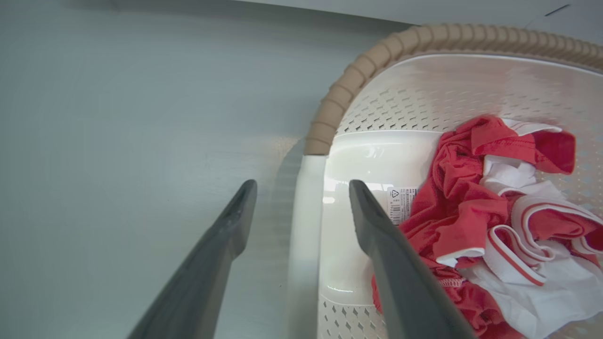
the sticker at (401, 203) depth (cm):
26
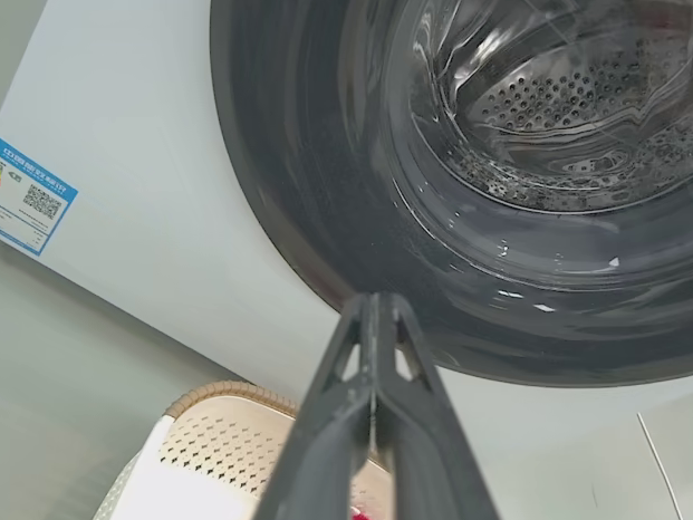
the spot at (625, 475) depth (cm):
104
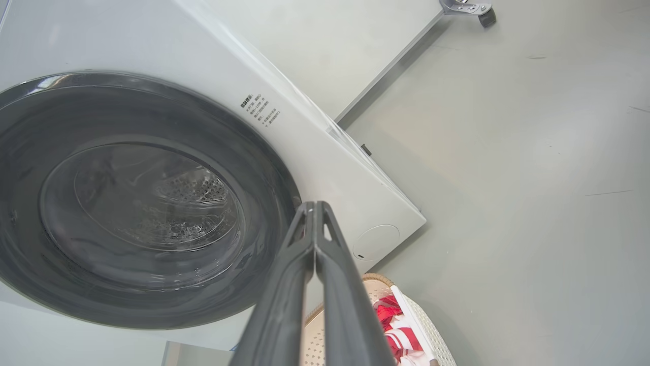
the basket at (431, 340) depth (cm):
37
